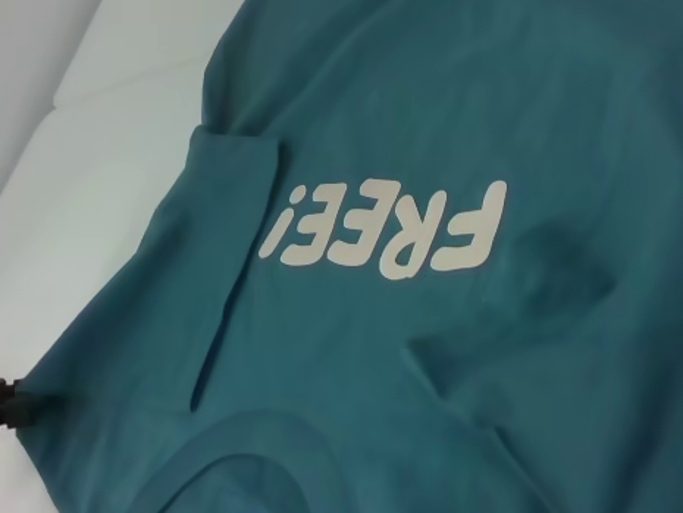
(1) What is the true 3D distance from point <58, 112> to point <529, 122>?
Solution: Close to 27.9 inches.
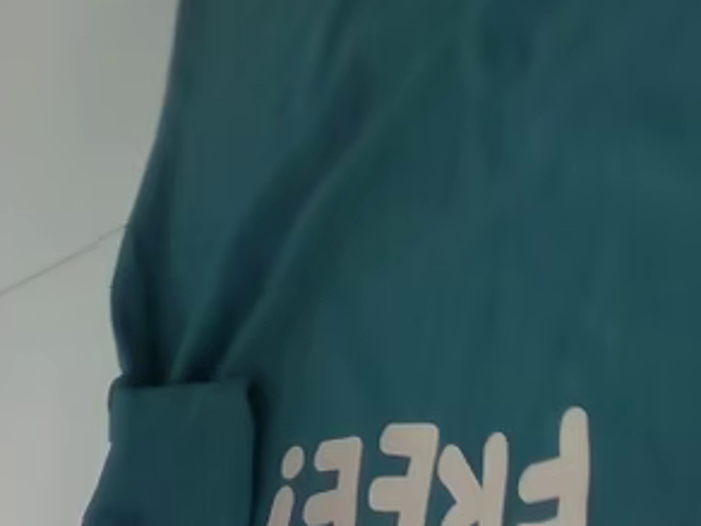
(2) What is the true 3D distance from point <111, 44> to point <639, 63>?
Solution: Close to 18.9 inches.
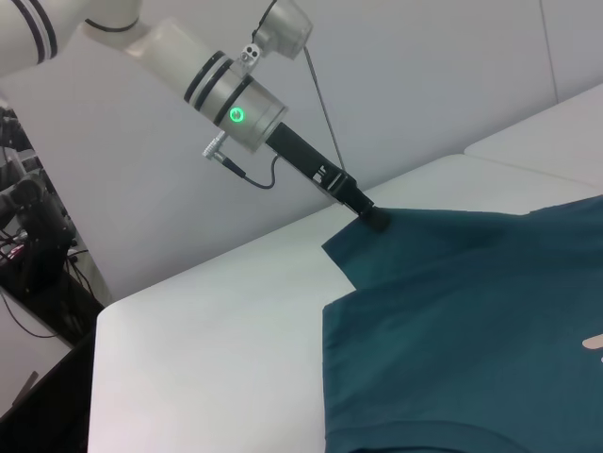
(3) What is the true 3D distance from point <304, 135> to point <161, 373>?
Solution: Close to 17.9 inches.
